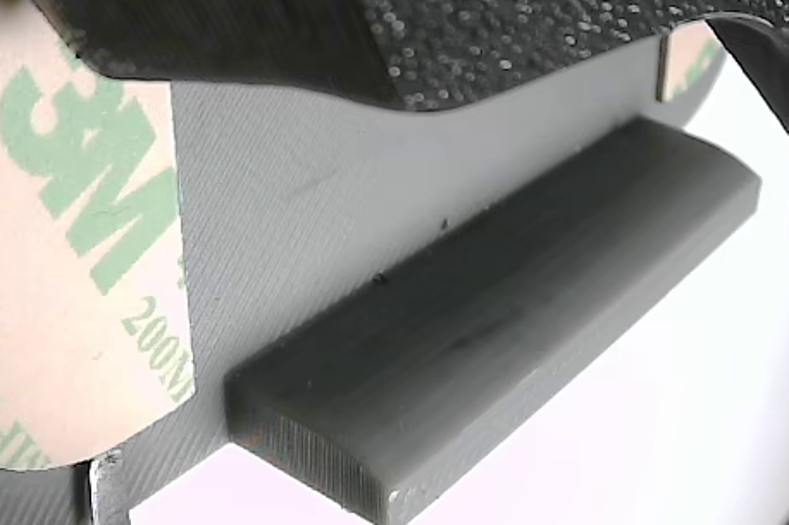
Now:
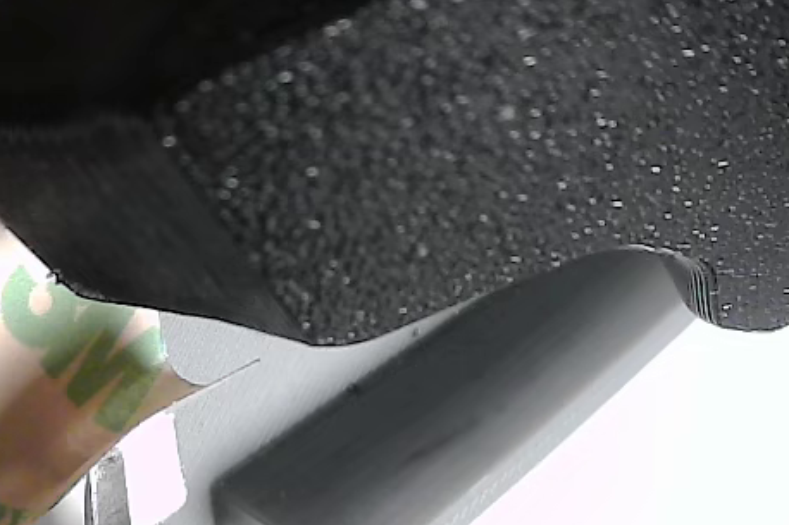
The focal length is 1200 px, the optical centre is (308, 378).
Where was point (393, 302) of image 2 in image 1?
[497, 50]
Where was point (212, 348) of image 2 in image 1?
[233, 206]
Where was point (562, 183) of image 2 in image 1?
out of view
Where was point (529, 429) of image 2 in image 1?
[578, 323]
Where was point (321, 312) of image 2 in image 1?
[414, 54]
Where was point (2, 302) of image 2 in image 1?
[0, 111]
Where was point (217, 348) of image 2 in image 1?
[238, 207]
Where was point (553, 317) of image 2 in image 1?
[591, 215]
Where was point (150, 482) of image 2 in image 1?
[159, 362]
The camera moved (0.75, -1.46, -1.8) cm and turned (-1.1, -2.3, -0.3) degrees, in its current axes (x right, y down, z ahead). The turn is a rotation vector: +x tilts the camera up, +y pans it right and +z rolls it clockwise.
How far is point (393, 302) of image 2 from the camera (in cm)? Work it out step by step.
In image 1: (497, 50)
Lens distortion: too large to triangulate
Depth by eye ≈ 8.2 cm
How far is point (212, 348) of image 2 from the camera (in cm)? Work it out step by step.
In image 1: (233, 206)
Lens distortion: small
Without the rotation = (233, 206) rotated by (1.1, 2.3, 0.3) degrees = (282, 182)
Disparity in y = 182 - 348 = -166 px
Pixels from centre = 182 - 378 = -196 px
Depth = (focal length · move down - pixels from centre · move ahead) / disparity = (1200 · (-1.46) - (-196) · (-1.8)) / (-166) = (-1752 - 352.8) / (-166) = -2104.8 / (-166) = 12.7 cm
